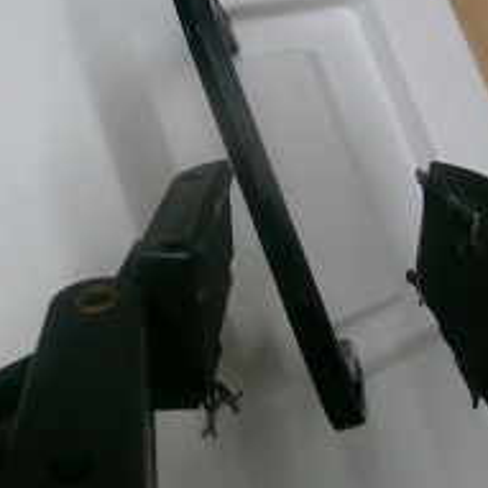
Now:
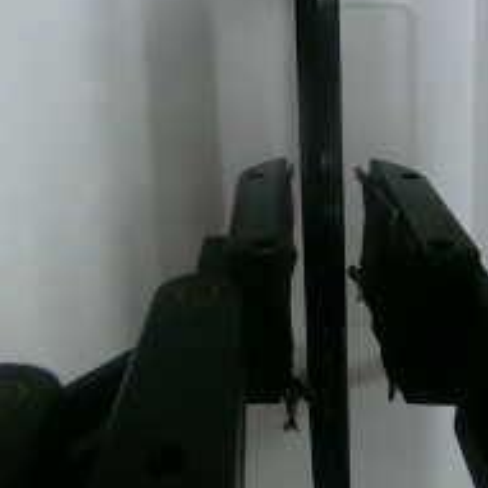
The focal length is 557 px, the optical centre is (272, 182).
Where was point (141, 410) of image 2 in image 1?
on the gripper
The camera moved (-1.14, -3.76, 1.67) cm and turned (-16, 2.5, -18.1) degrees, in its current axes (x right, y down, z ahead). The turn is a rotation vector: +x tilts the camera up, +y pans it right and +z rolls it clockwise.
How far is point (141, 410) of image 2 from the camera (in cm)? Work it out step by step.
In image 1: it moves with the camera, so can't triangulate
Depth ≈ 5.3 cm
